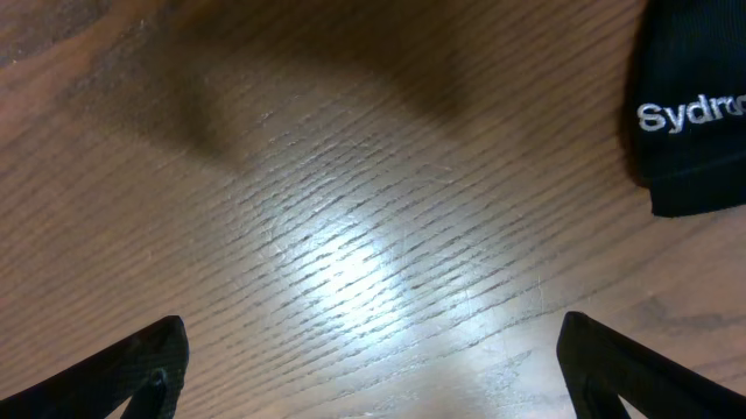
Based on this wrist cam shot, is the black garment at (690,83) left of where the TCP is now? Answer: No
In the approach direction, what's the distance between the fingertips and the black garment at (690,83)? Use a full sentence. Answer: Depth-wise, along the approach, the black garment at (690,83) lies in front of the fingers by 51 millimetres.
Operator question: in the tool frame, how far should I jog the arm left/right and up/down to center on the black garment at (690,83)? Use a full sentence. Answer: The in-plane displacement from the gripper axis to the black garment at (690,83) amounts to 100 millimetres right and 58 millimetres up.
